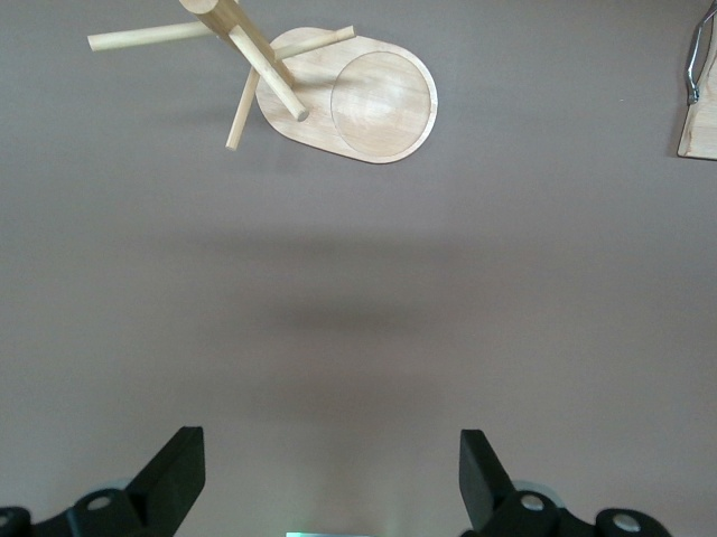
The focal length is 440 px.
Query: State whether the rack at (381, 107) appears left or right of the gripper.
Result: Right.
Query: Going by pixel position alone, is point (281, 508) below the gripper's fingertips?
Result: Yes.
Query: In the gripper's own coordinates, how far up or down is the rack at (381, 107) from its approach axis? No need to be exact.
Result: Up: 9 in.
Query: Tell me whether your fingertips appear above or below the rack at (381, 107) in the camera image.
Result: Below.
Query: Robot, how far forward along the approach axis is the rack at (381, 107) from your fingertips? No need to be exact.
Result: 14 in.
